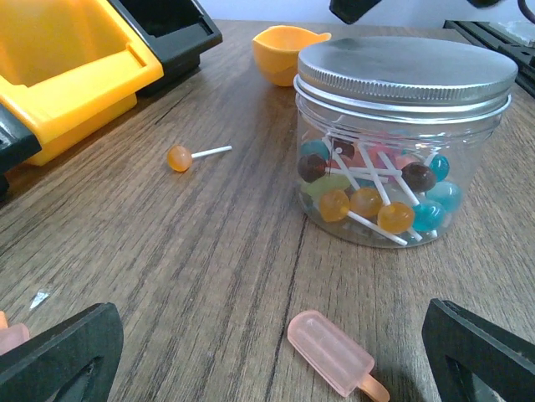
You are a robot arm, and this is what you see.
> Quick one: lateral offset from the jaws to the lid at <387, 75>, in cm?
Right 3.8 cm
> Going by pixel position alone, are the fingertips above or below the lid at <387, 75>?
Below
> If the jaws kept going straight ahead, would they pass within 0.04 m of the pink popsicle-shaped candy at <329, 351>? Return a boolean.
True
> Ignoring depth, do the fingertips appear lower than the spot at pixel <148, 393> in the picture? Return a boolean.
False
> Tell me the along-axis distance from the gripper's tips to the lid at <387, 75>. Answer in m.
0.044 m
